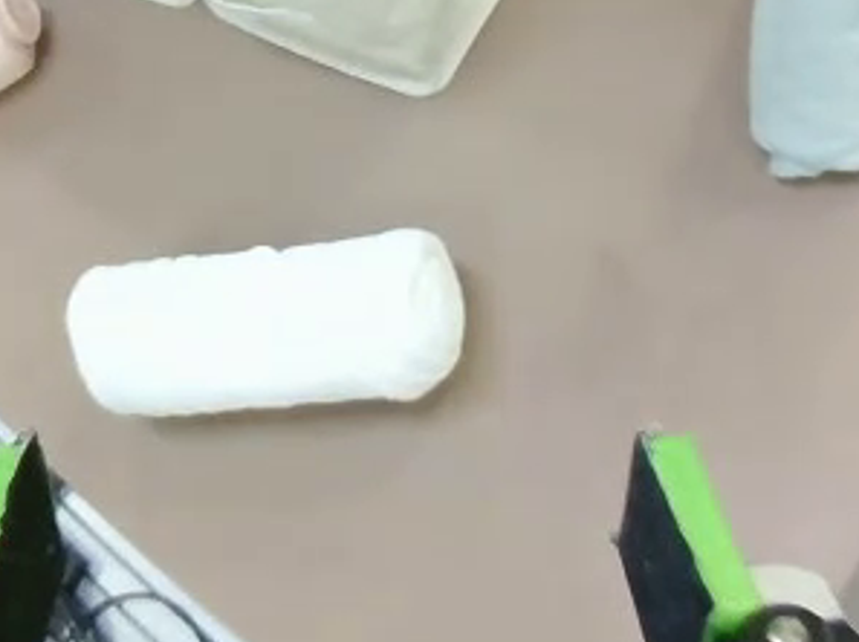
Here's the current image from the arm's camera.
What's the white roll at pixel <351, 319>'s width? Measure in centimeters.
around 8.1cm
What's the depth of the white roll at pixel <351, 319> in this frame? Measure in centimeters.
around 50.8cm
